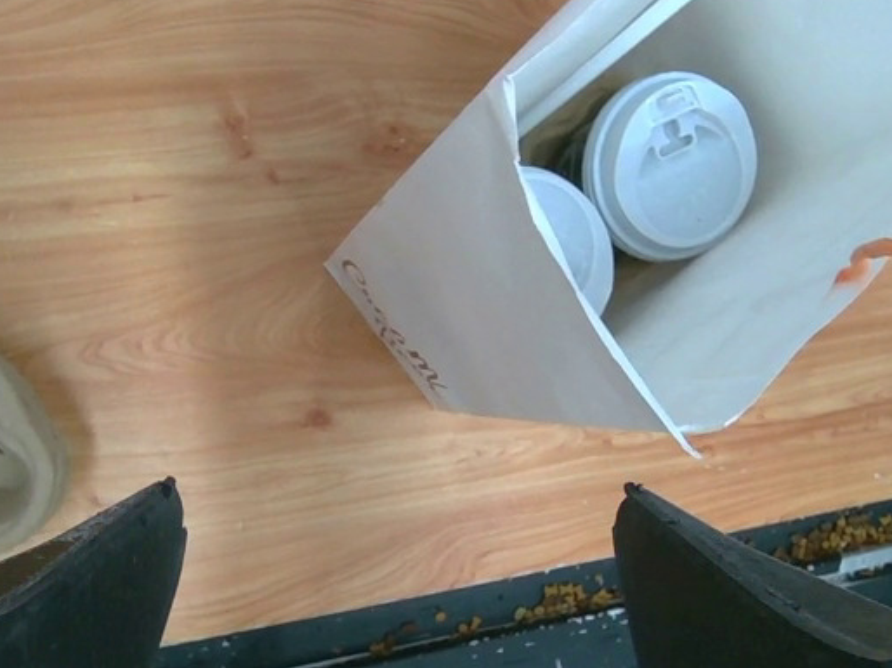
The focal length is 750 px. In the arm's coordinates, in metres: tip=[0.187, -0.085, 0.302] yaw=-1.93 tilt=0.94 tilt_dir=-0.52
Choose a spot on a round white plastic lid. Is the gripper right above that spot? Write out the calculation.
Round white plastic lid: pixel (670, 144)
Going straight down, the gripper lands at: (288, 453)
Error right in the picture ≈ 0.169 m
Error up in the picture ≈ 0.153 m
Picture right, in the arm's axes = (cos(yaw), sin(yaw)) = (cos(-1.93), sin(-1.93)) = (-0.352, -0.936)
Picture up, in the arm's axes = (-sin(yaw), cos(yaw)) = (0.936, -0.352)
Move = error right · picture right + error up · picture up = 0.169 · (-0.352, -0.936) + 0.153 · (0.936, -0.352) = (0.084, -0.212) m
New position = tip + move = (0.187, -0.085) + (0.084, -0.212) = (0.271, -0.297) m
Length of the move = √(0.084² + (-0.212)²) = 0.228 m
Lined up (within 0.02 m)? 0.228 ≥ 0.02, so no
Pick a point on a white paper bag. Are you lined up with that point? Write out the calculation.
White paper bag: pixel (875, 75)
Going straight down, the gripper lands at: (288, 453)
Error right in the picture ≈ 0.229 m
Error up in the picture ≈ 0.168 m
Picture right, in the arm's axes = (cos(yaw), sin(yaw)) = (cos(-1.93), sin(-1.93)) = (-0.352, -0.936)
Picture up, in the arm's axes = (-sin(yaw), cos(yaw)) = (0.936, -0.352)
Move = error right · picture right + error up · picture up = 0.229 · (-0.352, -0.936) + 0.168 · (0.936, -0.352) = (0.077, -0.273) m
New position = tip + move = (0.187, -0.085) + (0.077, -0.273) = (0.264, -0.358) m
Length of the move = √(0.077² + (-0.273)²) = 0.284 m
Lined up (within 0.02 m)? 0.284 ≥ 0.02, so no
